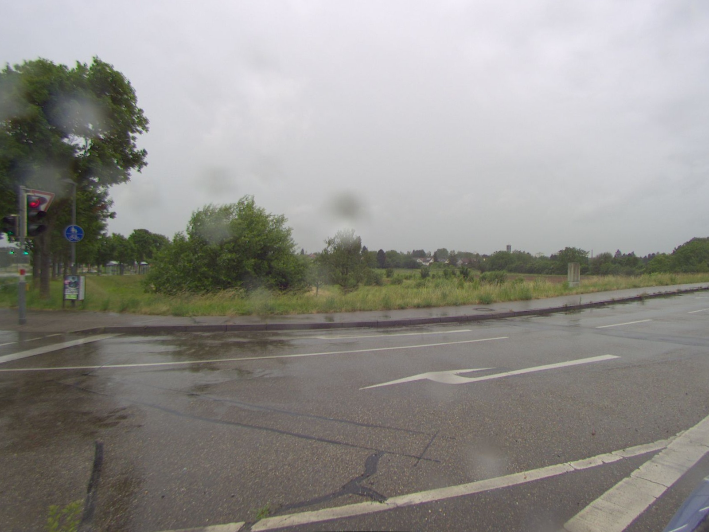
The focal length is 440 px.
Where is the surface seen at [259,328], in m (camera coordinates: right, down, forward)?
(-2.44, 1.56, 11.47)

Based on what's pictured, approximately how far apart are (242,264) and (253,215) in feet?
17.7

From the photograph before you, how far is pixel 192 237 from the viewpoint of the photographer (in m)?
22.5

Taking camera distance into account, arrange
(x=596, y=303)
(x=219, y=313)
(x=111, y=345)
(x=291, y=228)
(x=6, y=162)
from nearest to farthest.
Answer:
(x=111, y=345) < (x=219, y=313) < (x=6, y=162) < (x=596, y=303) < (x=291, y=228)

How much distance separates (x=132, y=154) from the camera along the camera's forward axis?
1980cm

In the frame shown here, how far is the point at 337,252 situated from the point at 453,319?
34778 mm

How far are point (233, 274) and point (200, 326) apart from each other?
9791 mm

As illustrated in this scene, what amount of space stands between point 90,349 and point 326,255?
131 ft

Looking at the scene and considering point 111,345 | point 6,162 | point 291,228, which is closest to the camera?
point 111,345

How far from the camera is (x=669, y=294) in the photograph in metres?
21.6

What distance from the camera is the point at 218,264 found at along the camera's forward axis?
20.5 meters

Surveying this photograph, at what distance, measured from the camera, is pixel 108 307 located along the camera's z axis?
1569 cm

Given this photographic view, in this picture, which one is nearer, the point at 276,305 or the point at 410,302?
the point at 276,305

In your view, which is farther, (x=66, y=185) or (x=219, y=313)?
(x=66, y=185)

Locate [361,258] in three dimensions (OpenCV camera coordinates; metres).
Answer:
(0.83, -0.85, 49.52)

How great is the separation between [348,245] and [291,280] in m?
25.1

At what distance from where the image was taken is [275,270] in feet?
71.8

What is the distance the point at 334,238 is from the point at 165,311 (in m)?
36.0

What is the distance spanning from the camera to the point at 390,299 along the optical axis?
15.0 metres

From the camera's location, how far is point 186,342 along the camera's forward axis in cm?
935

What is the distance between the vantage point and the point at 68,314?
47.1ft

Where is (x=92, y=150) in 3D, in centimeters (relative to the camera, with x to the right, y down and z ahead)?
(-1152, -490, 1958)

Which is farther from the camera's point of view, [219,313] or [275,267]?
[275,267]
